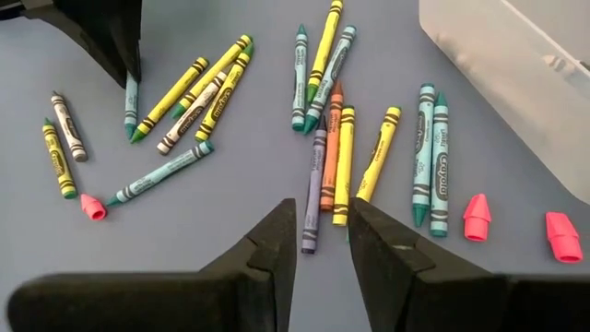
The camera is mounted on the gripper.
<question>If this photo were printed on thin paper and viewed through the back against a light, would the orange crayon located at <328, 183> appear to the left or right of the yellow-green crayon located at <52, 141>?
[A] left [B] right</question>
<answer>[A] left</answer>
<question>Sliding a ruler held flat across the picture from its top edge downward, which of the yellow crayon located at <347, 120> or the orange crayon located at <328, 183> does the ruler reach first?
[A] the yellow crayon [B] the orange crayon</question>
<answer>[A] the yellow crayon</answer>
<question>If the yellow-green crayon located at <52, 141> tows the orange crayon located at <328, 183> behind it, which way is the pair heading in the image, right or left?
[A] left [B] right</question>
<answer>[A] left</answer>
